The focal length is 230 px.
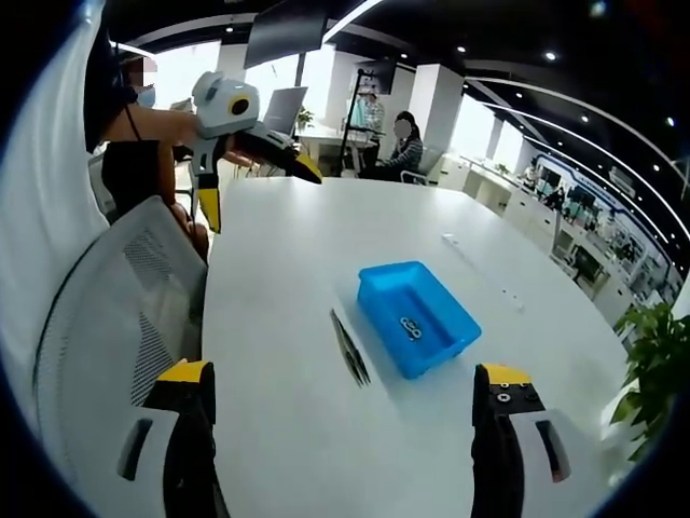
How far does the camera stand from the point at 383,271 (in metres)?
0.344

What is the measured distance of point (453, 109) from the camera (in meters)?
3.257

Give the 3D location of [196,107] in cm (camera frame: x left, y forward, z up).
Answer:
(17.2, 17.1, 17.9)

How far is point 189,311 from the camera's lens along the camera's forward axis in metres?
0.272

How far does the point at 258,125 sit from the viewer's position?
0.819ft

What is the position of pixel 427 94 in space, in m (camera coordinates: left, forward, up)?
(-1.441, 3.063, 3.043)

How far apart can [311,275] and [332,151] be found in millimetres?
2666

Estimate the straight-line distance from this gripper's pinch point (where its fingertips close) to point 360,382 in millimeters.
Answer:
139

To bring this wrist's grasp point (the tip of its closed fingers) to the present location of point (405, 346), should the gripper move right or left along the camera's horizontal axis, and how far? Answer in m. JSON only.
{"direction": "right", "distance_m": 0.063}

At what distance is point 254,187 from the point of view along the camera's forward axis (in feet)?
2.139

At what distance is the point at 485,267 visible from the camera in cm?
50.9

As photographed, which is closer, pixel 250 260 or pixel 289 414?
pixel 289 414

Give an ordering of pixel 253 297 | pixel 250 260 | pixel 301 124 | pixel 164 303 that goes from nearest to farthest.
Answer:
pixel 164 303, pixel 253 297, pixel 250 260, pixel 301 124

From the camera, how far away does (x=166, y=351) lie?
0.196 m

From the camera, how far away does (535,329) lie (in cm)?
35.0

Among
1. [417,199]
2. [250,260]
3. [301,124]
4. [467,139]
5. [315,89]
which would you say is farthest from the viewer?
[467,139]

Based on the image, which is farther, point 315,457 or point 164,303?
point 164,303

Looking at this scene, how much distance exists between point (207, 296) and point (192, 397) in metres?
0.276

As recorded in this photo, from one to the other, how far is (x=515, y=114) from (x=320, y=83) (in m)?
4.723

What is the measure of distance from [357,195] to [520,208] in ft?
7.613

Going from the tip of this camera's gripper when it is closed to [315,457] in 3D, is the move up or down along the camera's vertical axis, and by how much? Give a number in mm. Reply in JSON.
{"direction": "down", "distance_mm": 126}

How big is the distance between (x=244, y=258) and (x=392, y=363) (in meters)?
0.300

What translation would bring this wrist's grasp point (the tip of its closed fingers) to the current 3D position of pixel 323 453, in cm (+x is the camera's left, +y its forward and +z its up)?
(2.7, 4.1, -12.5)

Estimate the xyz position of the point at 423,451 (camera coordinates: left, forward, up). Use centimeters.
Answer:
(-8.3, 17.5, -20.4)

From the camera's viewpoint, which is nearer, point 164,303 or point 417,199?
point 164,303

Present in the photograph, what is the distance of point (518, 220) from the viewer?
201.5 centimetres

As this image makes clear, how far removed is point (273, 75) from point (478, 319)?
11.964 feet
